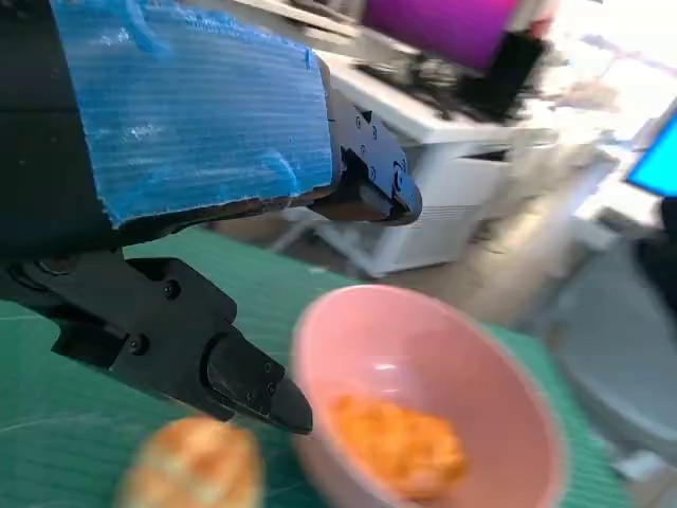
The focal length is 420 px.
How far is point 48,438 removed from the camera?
25.1 cm

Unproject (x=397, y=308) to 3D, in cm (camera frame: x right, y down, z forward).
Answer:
(5.2, 4.5, 36.0)

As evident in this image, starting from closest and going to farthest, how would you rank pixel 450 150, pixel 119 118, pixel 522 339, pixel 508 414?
pixel 119 118 → pixel 508 414 → pixel 522 339 → pixel 450 150

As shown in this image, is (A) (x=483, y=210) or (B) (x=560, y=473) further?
(A) (x=483, y=210)

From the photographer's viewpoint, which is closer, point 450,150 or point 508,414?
point 508,414

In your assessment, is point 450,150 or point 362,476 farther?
point 450,150

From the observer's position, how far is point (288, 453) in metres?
0.302

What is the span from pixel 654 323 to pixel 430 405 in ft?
2.640

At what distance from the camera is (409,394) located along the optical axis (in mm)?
368

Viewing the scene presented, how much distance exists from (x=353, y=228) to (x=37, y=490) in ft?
4.505

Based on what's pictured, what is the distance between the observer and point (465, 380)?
36.0cm

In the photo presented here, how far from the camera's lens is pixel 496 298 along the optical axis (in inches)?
68.30

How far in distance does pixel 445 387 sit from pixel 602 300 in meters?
0.783

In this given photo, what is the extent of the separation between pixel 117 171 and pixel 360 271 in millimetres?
1539

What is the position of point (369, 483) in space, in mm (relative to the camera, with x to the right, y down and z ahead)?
(16, 110, 201)

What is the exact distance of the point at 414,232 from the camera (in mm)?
1526

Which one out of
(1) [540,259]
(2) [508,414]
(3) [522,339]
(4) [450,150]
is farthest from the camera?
(1) [540,259]

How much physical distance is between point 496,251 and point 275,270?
1.867 m

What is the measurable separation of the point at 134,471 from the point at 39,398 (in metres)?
0.100

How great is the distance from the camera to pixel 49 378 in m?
0.281

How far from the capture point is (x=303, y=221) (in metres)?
1.238

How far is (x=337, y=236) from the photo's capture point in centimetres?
161.1

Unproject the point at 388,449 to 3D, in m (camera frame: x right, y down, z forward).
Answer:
(0.033, 0.122, 0.262)
